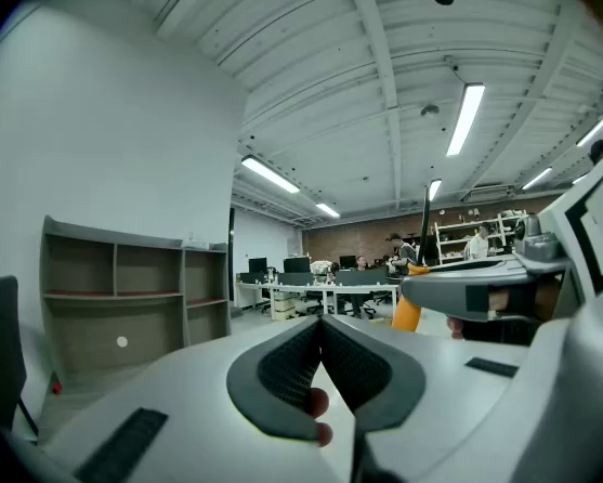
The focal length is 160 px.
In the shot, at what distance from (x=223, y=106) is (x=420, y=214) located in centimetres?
544.5

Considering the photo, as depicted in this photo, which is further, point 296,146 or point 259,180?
point 259,180

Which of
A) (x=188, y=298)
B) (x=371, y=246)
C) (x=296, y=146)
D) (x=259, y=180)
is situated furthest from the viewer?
(x=371, y=246)

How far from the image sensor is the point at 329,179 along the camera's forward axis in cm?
328.2

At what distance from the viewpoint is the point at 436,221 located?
3.942 m

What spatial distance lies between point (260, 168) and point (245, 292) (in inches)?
126.32

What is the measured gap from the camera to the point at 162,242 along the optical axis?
0.710 m

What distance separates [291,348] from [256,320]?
375.0cm

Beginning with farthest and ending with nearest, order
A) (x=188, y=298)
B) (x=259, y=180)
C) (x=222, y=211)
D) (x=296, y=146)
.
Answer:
(x=259, y=180)
(x=296, y=146)
(x=222, y=211)
(x=188, y=298)

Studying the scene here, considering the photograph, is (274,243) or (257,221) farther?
(274,243)

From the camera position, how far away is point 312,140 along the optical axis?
6.996 ft

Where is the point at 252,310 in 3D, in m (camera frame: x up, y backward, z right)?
(-1.796, -4.061, -1.284)

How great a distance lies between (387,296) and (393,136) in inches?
144.85

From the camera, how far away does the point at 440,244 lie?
3.500 meters

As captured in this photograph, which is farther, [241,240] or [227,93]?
[241,240]

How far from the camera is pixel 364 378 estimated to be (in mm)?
61

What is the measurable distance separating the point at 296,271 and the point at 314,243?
2699 millimetres

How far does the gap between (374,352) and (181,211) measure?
3.455ft

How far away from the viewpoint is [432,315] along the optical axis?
2.299m

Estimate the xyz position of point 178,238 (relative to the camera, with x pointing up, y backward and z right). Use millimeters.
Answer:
(10, -788, -674)

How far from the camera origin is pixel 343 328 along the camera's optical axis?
88 millimetres

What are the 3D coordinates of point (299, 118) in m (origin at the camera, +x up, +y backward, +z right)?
(1.525, -1.734, -0.051)

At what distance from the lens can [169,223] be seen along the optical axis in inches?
29.52
